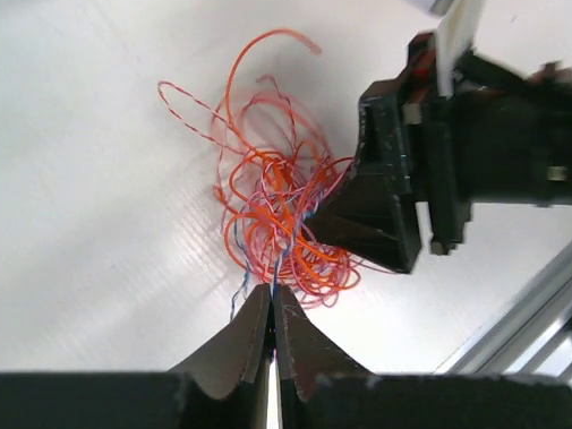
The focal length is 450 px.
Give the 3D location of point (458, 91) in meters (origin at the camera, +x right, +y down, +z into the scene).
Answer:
(0.077, -0.055, 0.207)

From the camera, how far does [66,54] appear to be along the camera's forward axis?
0.944ft

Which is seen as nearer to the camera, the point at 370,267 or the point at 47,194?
the point at 47,194

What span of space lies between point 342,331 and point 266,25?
8.91 inches

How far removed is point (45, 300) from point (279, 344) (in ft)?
0.763

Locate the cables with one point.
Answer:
(280, 207)

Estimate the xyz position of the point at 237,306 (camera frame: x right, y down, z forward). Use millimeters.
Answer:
(-35, 63, 300)

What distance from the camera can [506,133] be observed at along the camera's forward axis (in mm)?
195

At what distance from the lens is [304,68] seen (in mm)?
331

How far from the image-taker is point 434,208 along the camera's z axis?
21.6 centimetres

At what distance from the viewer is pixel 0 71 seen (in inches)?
10.88

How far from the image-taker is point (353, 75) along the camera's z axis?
341mm

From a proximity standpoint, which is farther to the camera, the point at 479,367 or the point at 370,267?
the point at 479,367

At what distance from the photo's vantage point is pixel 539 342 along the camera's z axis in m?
0.363

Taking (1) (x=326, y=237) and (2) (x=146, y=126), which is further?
(2) (x=146, y=126)

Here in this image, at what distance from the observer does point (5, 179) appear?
27.0 cm

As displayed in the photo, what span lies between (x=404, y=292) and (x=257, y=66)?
0.198 meters

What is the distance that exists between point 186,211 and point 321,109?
4.84 inches
